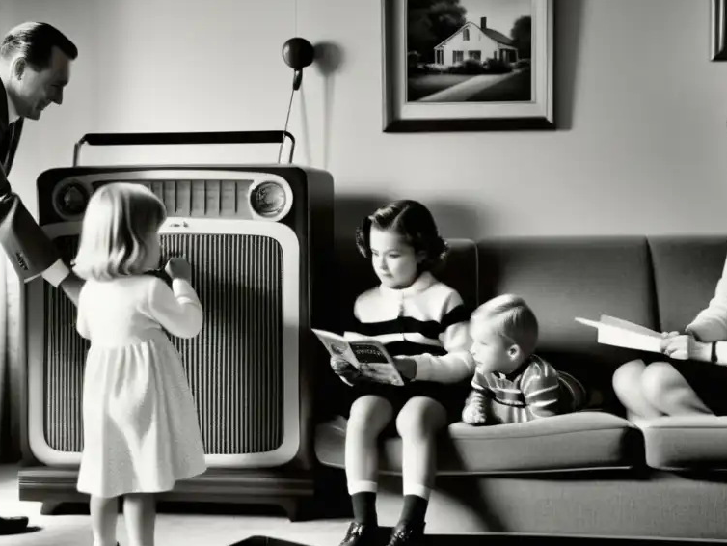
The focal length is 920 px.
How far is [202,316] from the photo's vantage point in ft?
6.47

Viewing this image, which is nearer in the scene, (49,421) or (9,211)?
(9,211)

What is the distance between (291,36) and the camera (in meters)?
2.63

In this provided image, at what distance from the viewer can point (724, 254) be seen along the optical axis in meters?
2.35

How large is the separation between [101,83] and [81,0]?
0.82 feet

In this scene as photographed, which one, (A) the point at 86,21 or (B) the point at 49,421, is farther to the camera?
(A) the point at 86,21

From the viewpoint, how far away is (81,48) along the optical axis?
2670 millimetres

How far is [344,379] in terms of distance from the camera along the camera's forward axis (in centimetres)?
205

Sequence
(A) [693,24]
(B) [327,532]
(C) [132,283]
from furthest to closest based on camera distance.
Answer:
(A) [693,24] > (B) [327,532] > (C) [132,283]

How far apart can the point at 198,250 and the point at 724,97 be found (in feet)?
4.89

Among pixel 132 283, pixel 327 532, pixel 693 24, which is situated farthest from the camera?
pixel 693 24

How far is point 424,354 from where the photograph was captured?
209 cm

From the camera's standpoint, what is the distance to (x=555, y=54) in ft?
8.39

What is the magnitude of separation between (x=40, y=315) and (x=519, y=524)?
1209 millimetres

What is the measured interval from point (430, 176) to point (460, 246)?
0.31m

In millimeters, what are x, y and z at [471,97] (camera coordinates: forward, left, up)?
(2587, -303, 494)

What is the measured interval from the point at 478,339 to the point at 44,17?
1.62 m

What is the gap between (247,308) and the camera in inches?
85.6

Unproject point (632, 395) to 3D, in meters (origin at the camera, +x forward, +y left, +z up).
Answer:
(2.04, -0.59, -0.27)

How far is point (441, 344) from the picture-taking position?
213cm

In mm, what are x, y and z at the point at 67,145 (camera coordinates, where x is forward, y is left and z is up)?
(2696, 871, 376)

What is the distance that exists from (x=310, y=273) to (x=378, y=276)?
220mm

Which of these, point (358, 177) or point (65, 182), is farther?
point (358, 177)
